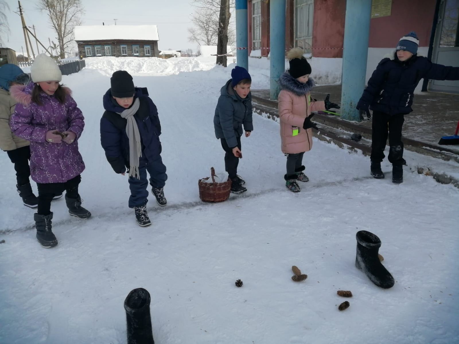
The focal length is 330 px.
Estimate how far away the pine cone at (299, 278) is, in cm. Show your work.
Opposite edges: (291, 278), (307, 276)
Physical size ≈ 12.4 cm
Apparent size = √((307 - 291)² + (278 - 276)²) = 16 px
Depth = focal length × physical size / apparent size = 330 × 12.4 / 16 = 255.8 cm
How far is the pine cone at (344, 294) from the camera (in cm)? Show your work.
Opposite edges: (336, 293), (352, 294)
Physical size ≈ 11.3 cm
Apparent size = √((352 - 336)² + (294 - 293)²) = 16 px
Depth = focal length × physical size / apparent size = 330 × 11.3 / 16 = 233.1 cm
